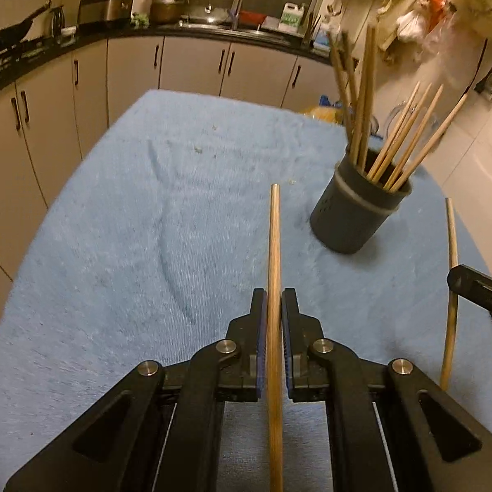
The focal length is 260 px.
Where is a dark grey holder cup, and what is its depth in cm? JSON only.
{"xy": [353, 207], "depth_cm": 23.8}
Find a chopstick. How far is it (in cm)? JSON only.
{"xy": [277, 436], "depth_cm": 9.5}
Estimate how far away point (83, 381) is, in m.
0.121
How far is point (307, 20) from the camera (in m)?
1.327
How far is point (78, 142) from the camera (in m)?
0.966
